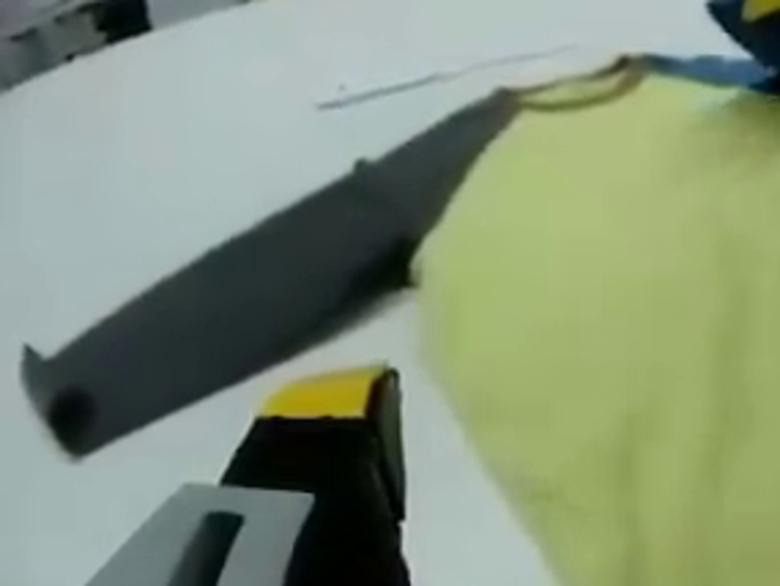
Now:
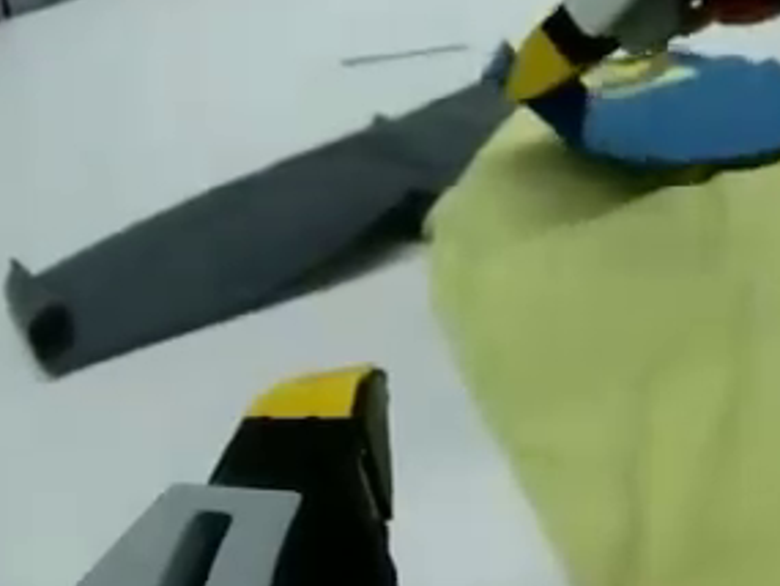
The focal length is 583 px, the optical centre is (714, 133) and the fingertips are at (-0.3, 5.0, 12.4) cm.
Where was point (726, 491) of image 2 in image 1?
[728, 501]
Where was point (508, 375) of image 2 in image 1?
[503, 410]
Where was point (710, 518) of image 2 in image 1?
[712, 530]
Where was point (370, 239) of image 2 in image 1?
[356, 294]
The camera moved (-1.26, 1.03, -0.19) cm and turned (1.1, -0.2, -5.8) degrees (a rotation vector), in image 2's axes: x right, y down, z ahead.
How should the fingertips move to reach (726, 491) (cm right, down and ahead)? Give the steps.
Match in image 1: (728, 501)
Lens distortion: too large to triangulate
Estimated depth ≈ 16.9 cm
Right of the camera ≈ 0.4 cm
Down from the camera ≈ 12.0 cm
Offset = (right, down, depth) - fingertips = (0.4, 12.0, 16.9) - (-0.3, 5.0, 12.4) = (0.7, 7.0, 4.5) cm
Between the fingers? no
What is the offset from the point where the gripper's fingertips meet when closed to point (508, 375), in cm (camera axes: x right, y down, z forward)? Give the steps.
Match in image 1: (503, 410)
Lens distortion: too large to triangulate
Estimated depth ≈ 20.1 cm
Right of the camera ≈ -8.0 cm
Down from the camera ≈ 9.4 cm
Offset = (right, down, depth) - fingertips = (-8.0, 9.4, 20.1) - (-0.3, 5.0, 12.4) = (-7.7, 4.4, 7.7) cm
Between the fingers? no
